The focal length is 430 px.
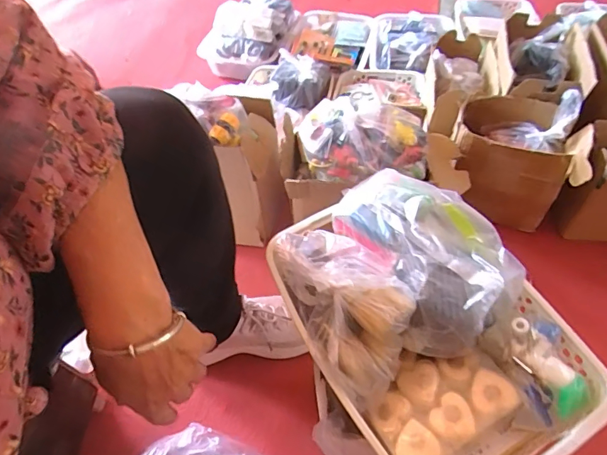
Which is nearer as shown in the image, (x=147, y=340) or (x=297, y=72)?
(x=147, y=340)

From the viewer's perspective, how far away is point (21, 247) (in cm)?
26.6

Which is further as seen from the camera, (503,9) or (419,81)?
(503,9)

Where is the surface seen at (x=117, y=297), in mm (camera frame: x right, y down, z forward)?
(-116, 44, 272)

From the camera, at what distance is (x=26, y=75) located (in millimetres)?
267

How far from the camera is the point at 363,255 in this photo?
39.6 cm

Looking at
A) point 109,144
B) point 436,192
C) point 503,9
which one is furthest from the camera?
point 503,9

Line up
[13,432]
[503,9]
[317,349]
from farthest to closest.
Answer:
1. [503,9]
2. [317,349]
3. [13,432]

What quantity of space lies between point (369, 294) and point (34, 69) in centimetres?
28.3

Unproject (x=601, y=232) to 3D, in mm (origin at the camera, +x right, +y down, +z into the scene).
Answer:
(566, 10, 807)

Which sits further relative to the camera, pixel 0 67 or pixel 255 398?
pixel 255 398

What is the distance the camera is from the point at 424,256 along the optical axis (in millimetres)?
375

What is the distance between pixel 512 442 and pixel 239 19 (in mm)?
1068

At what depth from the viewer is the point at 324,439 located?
1.373ft

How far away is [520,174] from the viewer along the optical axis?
72.0 cm

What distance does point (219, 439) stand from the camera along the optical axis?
586mm

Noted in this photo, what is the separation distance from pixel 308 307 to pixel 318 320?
0.029m

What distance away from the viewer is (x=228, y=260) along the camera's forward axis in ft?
1.939

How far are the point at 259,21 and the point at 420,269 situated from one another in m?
0.932

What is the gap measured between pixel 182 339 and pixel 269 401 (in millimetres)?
388

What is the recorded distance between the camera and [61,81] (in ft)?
0.933

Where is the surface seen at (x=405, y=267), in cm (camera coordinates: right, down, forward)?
(9.1, 3.6, 38.1)

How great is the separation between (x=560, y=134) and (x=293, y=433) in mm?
683
